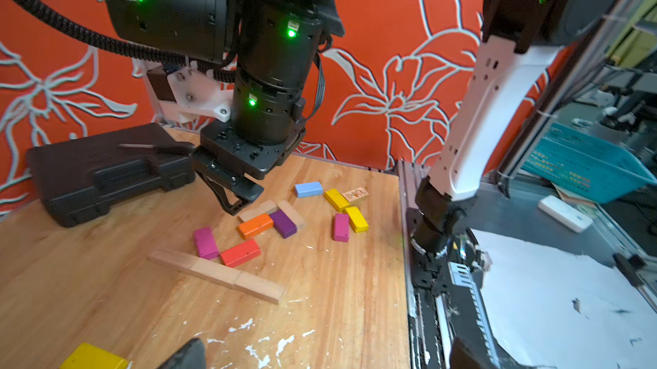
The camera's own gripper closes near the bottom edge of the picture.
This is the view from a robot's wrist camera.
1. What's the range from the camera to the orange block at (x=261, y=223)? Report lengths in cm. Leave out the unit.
47.5
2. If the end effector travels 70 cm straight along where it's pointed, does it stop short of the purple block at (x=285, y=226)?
nope
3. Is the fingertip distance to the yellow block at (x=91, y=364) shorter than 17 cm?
nope
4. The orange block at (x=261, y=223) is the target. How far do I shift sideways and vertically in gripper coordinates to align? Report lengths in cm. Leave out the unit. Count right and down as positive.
-12.8, 14.7
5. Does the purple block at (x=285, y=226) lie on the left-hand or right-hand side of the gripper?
left
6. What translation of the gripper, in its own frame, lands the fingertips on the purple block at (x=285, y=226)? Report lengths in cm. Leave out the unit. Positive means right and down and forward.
-8.1, 15.3, 35.0
